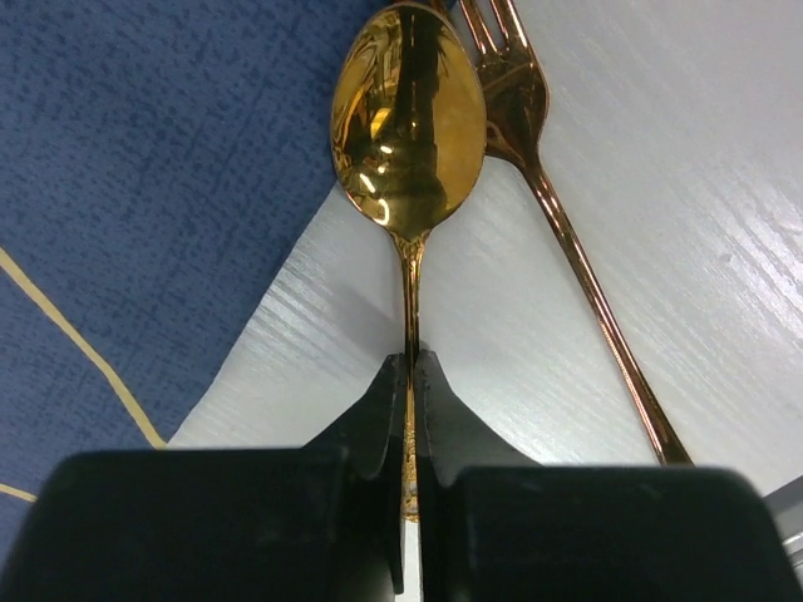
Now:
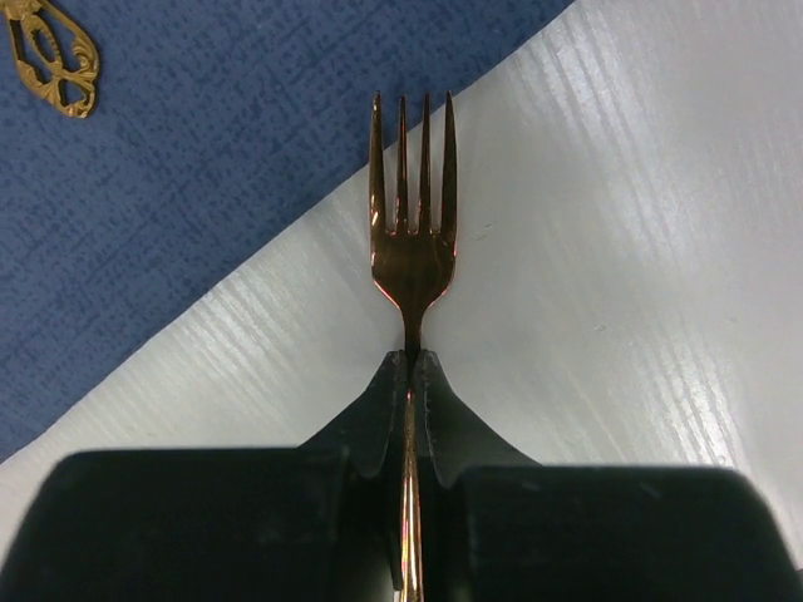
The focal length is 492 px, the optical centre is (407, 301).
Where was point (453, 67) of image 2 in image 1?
out of view
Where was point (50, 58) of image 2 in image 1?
out of view
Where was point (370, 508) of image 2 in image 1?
on the gripper
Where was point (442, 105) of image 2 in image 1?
out of view
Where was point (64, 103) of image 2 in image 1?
out of view
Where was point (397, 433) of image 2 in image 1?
on the gripper
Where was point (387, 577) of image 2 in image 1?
on the gripper
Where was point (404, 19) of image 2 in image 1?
out of view
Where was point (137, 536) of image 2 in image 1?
on the gripper
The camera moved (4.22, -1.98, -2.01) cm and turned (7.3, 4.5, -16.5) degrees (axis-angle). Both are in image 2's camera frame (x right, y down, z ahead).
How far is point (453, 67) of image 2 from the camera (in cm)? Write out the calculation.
Match in image 1: out of view, so can't triangulate
Estimated depth ≈ 11.5 cm
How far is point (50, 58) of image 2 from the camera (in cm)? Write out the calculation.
Match in image 1: out of view, so can't triangulate
Estimated depth ≈ 11.6 cm
